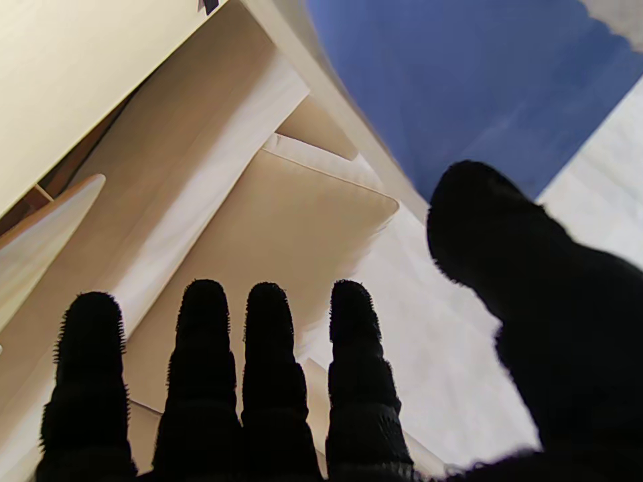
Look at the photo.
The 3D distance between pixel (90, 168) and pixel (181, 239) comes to 15.5 cm.
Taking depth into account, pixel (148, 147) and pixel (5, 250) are 20.2 cm apart.
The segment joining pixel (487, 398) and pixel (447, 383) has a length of 5.9 cm.
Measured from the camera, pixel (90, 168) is 46.7 cm away.
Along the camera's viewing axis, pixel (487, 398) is 49.4 cm out.
